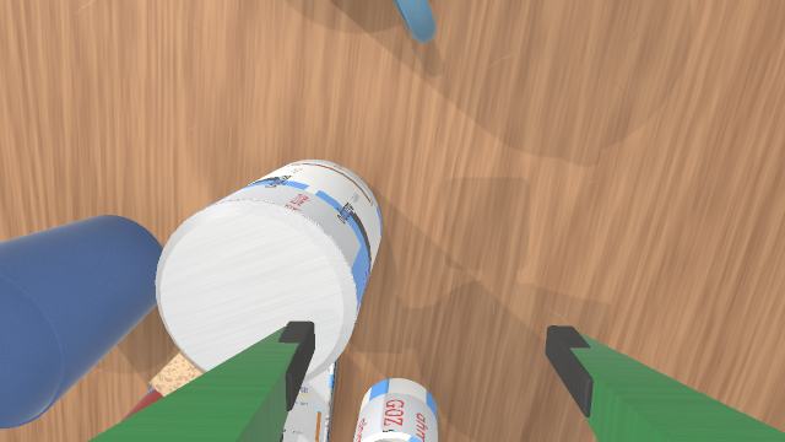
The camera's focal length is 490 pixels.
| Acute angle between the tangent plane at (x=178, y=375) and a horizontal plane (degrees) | 0 degrees |
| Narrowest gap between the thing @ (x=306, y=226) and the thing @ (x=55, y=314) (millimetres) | 52 mm |
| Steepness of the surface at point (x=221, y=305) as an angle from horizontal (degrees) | 0 degrees |
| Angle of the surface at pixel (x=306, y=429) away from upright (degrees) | 90 degrees |
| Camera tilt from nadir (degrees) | 15 degrees |
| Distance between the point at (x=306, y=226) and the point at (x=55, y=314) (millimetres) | 118 mm |
